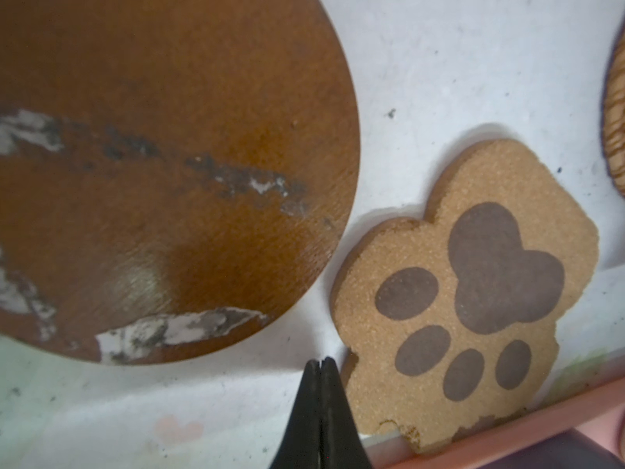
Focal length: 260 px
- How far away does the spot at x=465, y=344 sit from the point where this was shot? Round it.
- It's roughly 0.11 meters from the lens.
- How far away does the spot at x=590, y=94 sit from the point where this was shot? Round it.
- It's roughly 0.10 meters from the lens.
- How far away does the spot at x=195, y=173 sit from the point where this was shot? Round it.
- It's roughly 0.07 meters from the lens.
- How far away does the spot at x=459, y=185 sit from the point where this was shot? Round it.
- It's roughly 0.09 meters from the lens.
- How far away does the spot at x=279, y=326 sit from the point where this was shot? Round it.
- It's roughly 0.10 meters from the lens.
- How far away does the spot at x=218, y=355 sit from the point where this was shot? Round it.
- It's roughly 0.10 meters from the lens.
